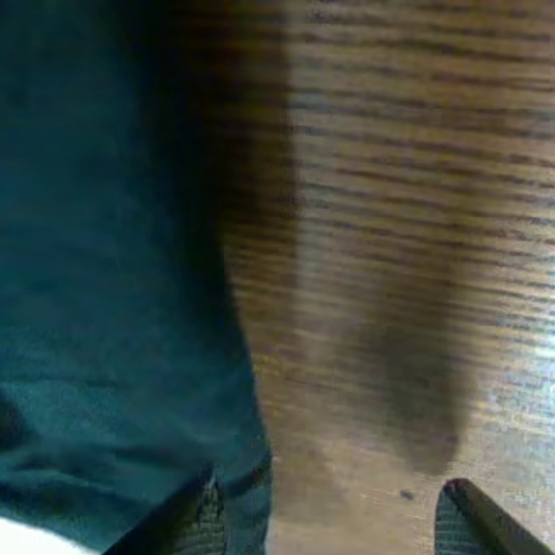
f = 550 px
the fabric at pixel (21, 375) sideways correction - 5 centimetres to the left
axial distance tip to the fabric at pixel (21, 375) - 1 centimetre
